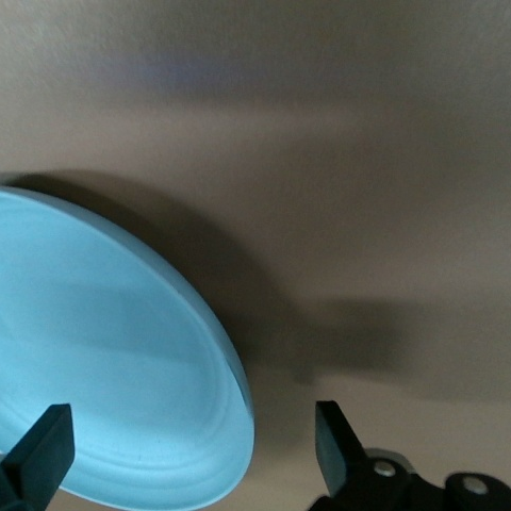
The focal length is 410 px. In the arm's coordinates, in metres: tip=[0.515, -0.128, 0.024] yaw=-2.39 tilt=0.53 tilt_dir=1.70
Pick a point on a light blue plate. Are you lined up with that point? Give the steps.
Light blue plate: pixel (25, 303)
Spot straight below the gripper: (219, 356)
Gap right in the image ≈ -0.107 m
Gap up in the image ≈ 0.006 m
Image right, in the arm's axes = (cos(yaw), sin(yaw)) = (cos(-2.39), sin(-2.39)) = (-0.731, -0.683)
Image up, in the arm's axes = (-sin(yaw), cos(yaw)) = (0.683, -0.731)
Move = gap right × image right + gap up × image up = -0.107 × (-0.731, -0.683) + 0.006 × (0.683, -0.731) = (0.082, 0.069) m
Target = tip + move = (0.515, -0.128) + (0.082, 0.069) = (0.597, -0.059) m
Length of the move = √(0.082² + 0.069²) = 0.107 m
Lined up (within 0.02 m)? 0.107 ≥ 0.02, so no
